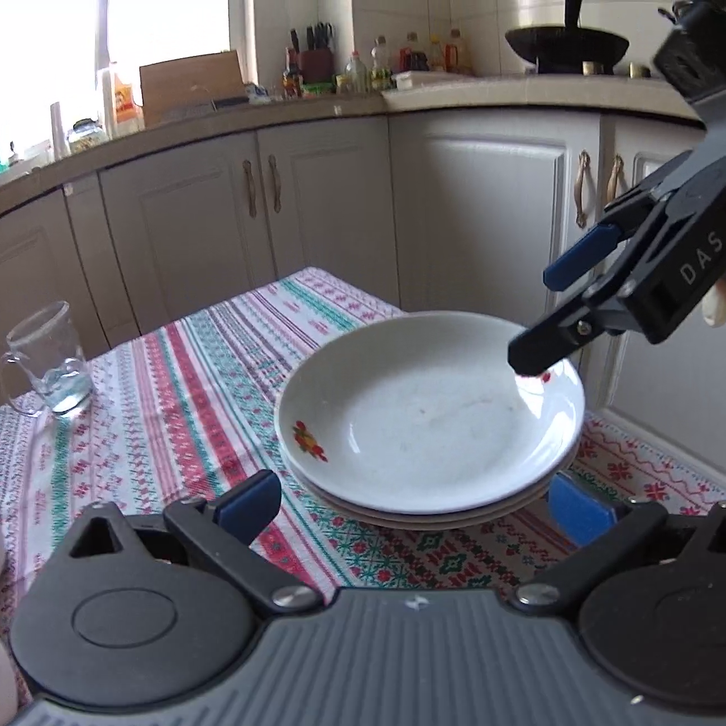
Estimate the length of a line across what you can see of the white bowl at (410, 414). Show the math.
True span ≈ 17.0 cm
Opposite edges: (274, 422), (583, 405)
Apparent span = sqrt((583 - 274)^2 + (422 - 405)^2) = 309 px
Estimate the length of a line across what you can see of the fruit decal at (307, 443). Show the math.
True span ≈ 2.5 cm
Opposite edges: (294, 425), (320, 460)
Apparent span = sqrt((320 - 294)^2 + (460 - 425)^2) = 44 px
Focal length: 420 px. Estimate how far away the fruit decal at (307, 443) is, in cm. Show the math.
Depth = focal length * true span / apparent span = 420 * 2.5 / 44 = 23.9 cm
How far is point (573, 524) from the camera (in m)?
0.118
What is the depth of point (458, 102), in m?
0.720
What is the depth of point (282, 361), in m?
0.358
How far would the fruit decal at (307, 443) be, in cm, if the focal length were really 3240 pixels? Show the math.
Depth = focal length * true span / apparent span = 3240 * 2.5 / 44 = 184.1 cm
